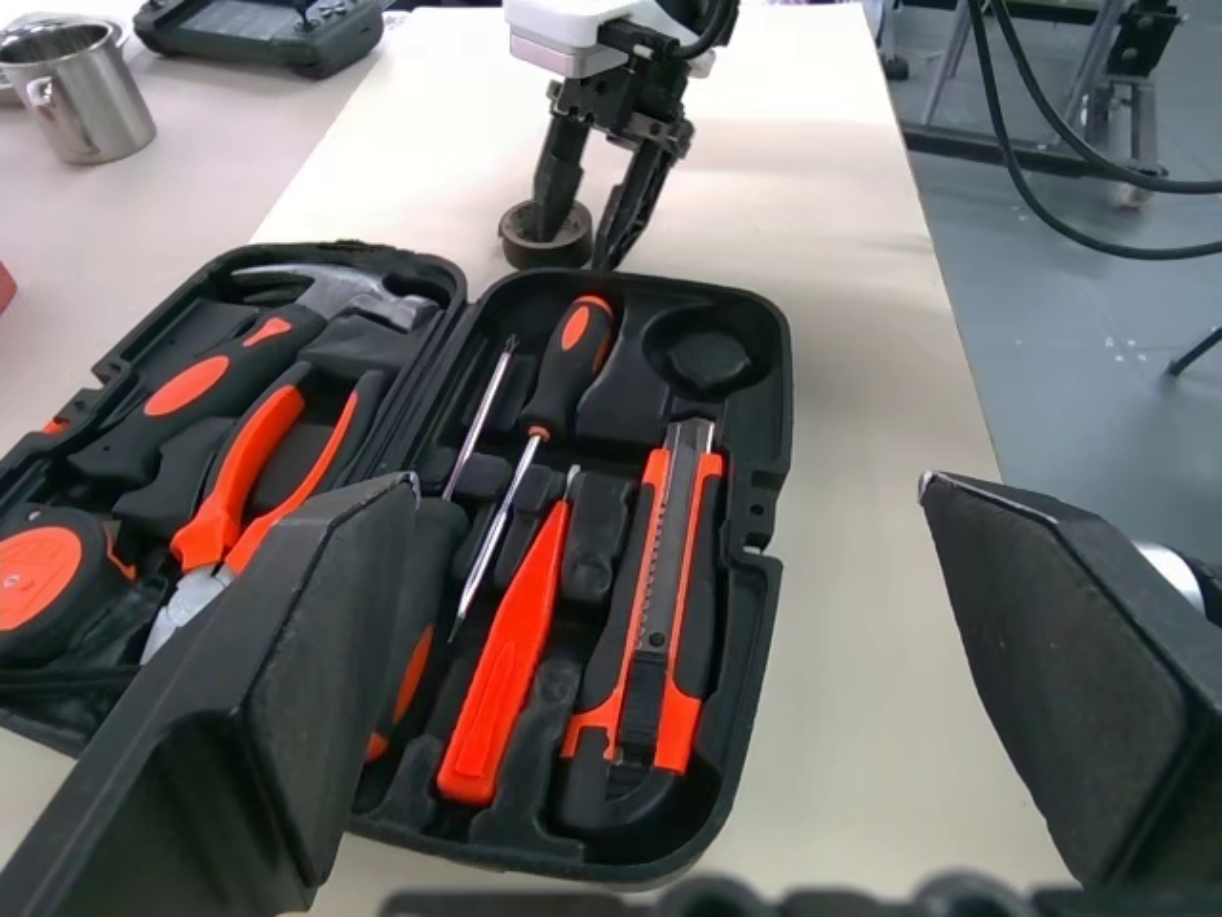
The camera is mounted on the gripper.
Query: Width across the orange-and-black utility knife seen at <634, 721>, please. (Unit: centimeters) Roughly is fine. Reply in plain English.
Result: Around 3 centimeters, I'd say.
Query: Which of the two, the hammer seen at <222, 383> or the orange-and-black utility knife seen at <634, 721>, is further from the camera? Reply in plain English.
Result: That's the hammer.
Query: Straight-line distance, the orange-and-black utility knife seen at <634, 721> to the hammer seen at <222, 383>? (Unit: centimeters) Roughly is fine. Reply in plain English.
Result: Somewhere around 22 centimeters.
